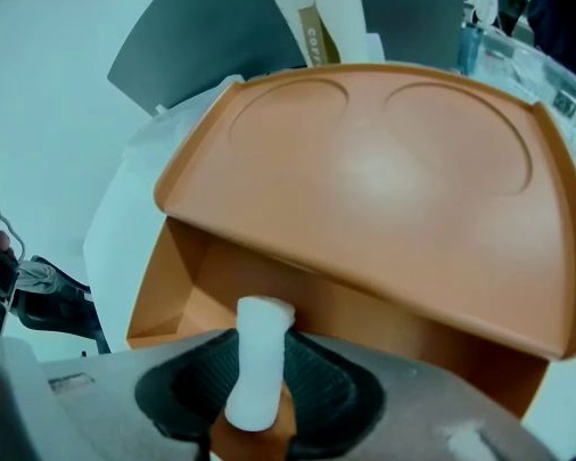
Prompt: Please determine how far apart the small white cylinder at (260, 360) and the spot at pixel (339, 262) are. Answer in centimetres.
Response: 8.1 centimetres

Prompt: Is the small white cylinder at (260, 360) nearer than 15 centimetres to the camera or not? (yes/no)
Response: yes

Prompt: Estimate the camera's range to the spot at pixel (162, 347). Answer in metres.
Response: 0.054 metres

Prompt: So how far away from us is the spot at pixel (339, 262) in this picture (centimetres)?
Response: 6.3 centimetres

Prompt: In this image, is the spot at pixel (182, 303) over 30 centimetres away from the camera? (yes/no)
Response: no

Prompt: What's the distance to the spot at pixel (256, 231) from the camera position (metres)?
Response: 0.077 metres

